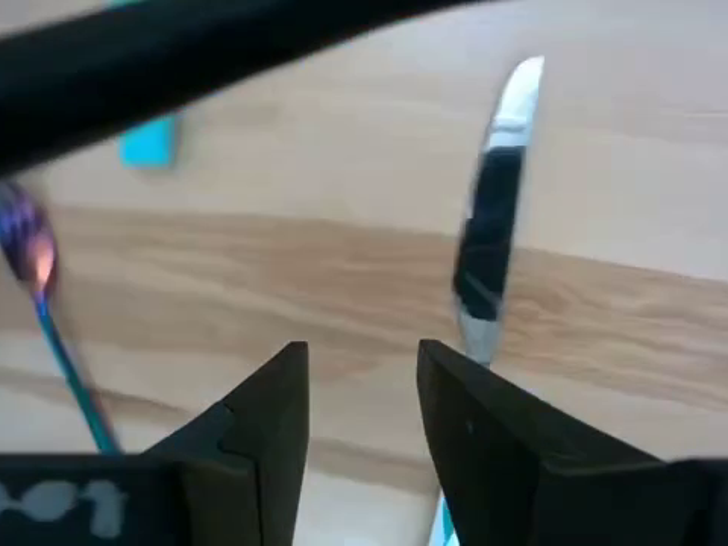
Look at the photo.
end effector lateral offset to the teal-handled fork at pixel (47, 317): 13.6 cm to the left
the teal-handled knife at pixel (493, 228) distance (gripper tips): 10.2 cm
the teal-handled fork at pixel (47, 317) forward distance from tips along the gripper's axis: 10.5 cm
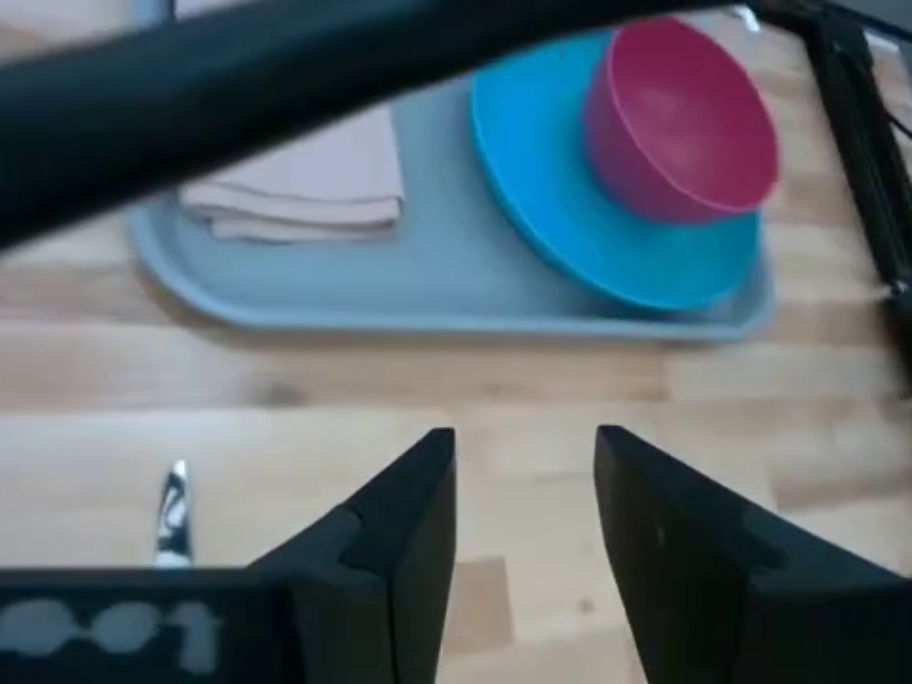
end effector lateral offset to the tray at pixel (434, 285): 3.9 cm to the left
the tray at pixel (434, 285) forward distance from tips along the gripper's axis: 28.4 cm
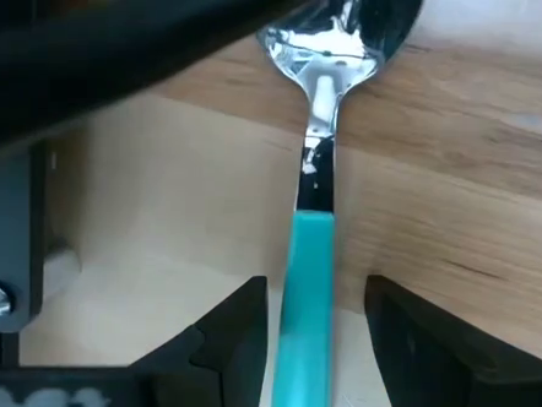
end effector lateral offset to the teal-handled spoon at pixel (302, 282): 0.6 cm to the left
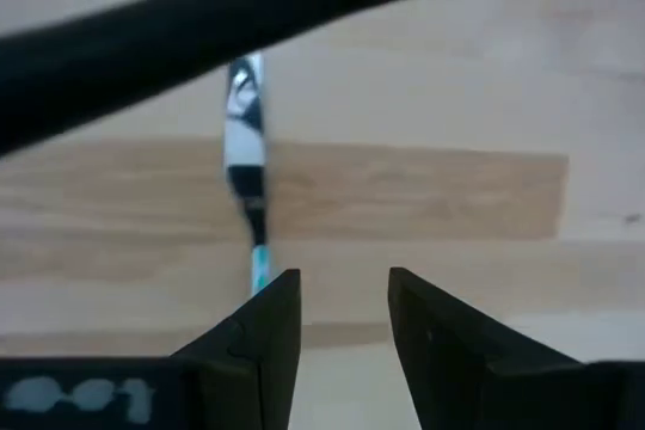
end effector lateral offset to the handle: 3.8 cm to the left
